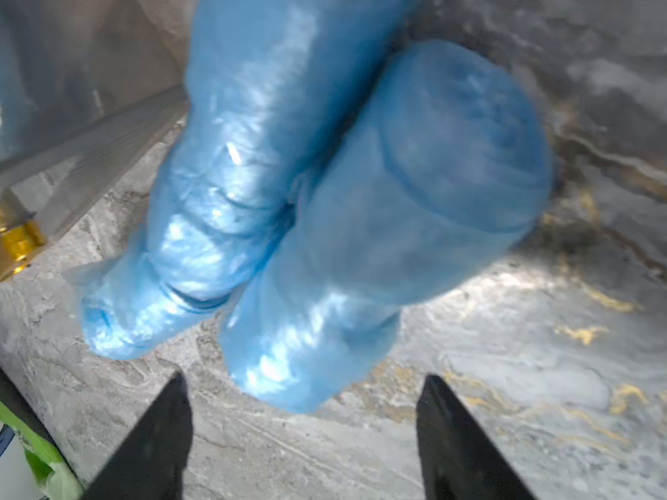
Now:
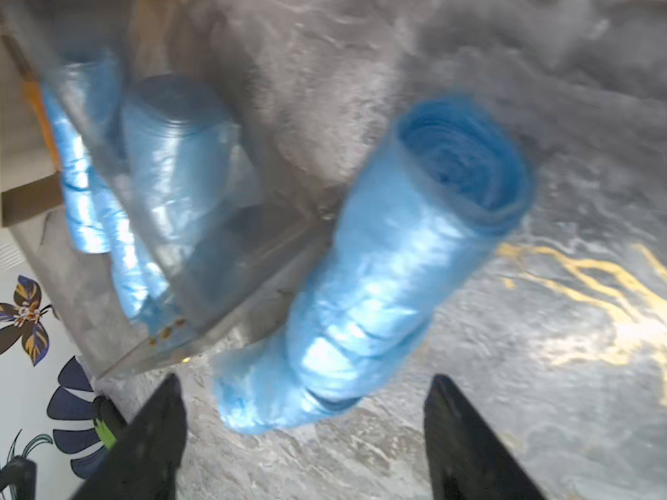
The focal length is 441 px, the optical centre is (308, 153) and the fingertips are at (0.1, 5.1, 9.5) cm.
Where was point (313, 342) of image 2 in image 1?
[170, 222]
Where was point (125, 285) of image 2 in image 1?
out of view
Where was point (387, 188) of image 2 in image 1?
out of view
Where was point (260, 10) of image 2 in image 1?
out of view
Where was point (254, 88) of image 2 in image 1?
out of view
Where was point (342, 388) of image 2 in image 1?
[207, 277]
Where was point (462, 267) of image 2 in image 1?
[323, 71]
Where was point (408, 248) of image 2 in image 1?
[263, 53]
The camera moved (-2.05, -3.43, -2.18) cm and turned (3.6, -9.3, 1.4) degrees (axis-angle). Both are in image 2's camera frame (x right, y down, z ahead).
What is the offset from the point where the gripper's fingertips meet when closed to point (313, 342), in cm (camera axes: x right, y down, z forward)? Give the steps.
In image 1: (170, 222)
Lens distortion: small, but non-square pixels can throw off triangulation
Depth ~ 14.6 cm
Right of the camera ~ 0.2 cm
Down from the camera ~ 5.8 cm
From the fingertips = (right, down, depth) - fingertips = (0.2, 5.8, 14.6) - (0.1, 5.1, 9.5) = (0.1, 0.7, 5.1) cm
Is that point where the fingertips would close? no
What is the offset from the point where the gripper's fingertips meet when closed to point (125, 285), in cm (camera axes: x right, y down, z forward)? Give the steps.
In image 1: out of view, so can't triangulate
Depth ~ 23.9 cm
Right of the camera ~ -9.9 cm
Down from the camera ~ 6.7 cm
From the fingertips = (right, down, depth) - fingertips = (-9.9, 6.7, 23.9) - (0.1, 5.1, 9.5) = (-10.0, 1.6, 14.4) cm
Is that point where the fingertips would close? no
